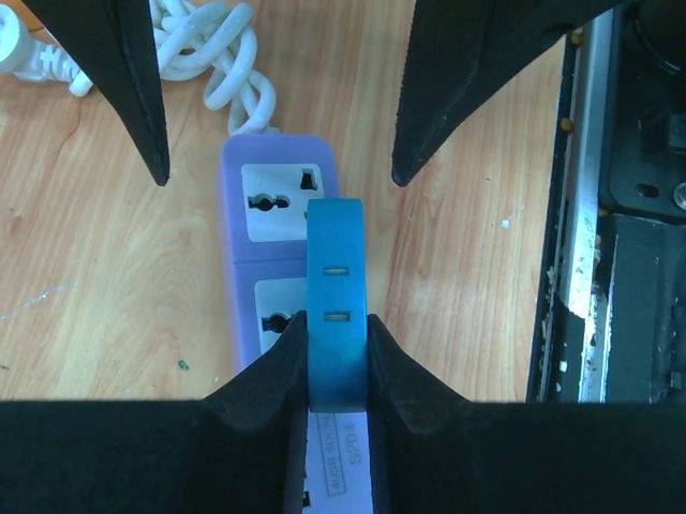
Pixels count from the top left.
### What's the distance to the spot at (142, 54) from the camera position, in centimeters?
11.2 centimeters

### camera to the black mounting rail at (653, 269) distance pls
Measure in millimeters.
214 millimeters

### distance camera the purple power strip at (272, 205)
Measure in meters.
0.185 meters

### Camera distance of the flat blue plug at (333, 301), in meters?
0.127 meters

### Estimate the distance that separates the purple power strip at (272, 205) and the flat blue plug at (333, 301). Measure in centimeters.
7.1 centimeters

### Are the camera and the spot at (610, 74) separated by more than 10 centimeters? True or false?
True

